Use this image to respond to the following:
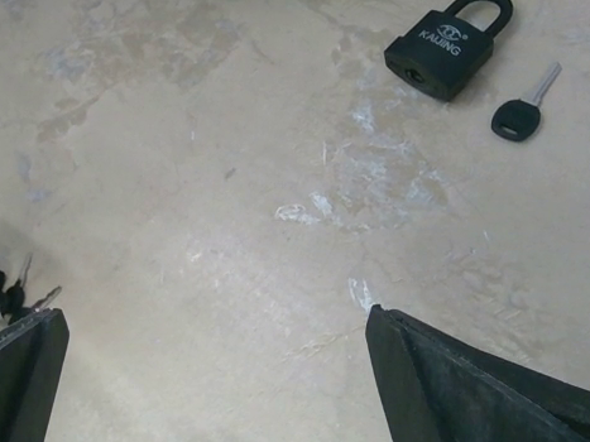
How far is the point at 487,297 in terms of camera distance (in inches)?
13.59

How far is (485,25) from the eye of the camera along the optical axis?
1.344ft

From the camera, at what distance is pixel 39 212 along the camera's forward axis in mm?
468

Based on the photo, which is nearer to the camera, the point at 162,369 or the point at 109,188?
the point at 162,369

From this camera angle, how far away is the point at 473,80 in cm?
39.7

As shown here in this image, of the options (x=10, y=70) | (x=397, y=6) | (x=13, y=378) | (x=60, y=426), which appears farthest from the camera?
(x=10, y=70)

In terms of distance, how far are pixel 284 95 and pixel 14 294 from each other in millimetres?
280

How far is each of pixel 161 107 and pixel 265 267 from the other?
0.182m

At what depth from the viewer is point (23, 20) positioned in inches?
22.69

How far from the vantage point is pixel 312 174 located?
0.406 metres

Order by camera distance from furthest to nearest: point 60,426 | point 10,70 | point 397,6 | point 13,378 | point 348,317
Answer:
point 10,70 > point 397,6 > point 60,426 > point 348,317 > point 13,378

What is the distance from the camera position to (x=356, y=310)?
1.191 ft

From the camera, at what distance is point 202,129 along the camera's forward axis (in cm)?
44.8

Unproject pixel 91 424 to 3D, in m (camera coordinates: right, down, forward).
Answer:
(-0.147, 0.147, 0.384)

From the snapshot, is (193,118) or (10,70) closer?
(193,118)

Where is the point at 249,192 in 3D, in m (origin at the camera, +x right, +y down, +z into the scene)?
(-0.036, -0.022, 0.415)

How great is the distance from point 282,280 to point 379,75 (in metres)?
0.171

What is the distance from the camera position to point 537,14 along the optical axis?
0.402m

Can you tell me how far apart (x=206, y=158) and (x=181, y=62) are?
10.7 cm

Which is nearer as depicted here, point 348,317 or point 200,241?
point 348,317

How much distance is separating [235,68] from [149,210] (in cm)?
14.1

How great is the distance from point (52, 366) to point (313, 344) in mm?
248

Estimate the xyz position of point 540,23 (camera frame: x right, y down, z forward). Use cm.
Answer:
(16.9, -13.8, 39.8)
